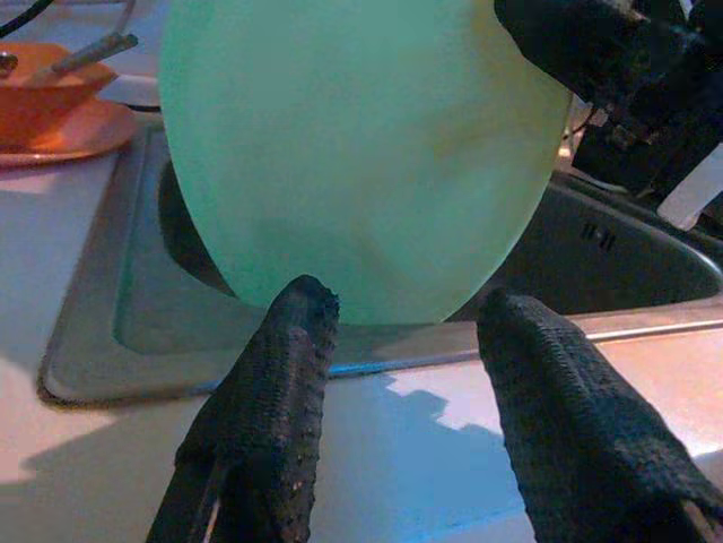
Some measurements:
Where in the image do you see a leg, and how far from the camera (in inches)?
The camera can't see the leg from here.
Where in the image do you see a plate, and how far from the camera (in inches)?
column 362, row 158, 7 inches
What's the depth to the spot at pixel column 61, row 154? Roughly is fine. Use a full sentence.
In camera coordinates, the spot at pixel column 61, row 154 has a depth of 13 inches.
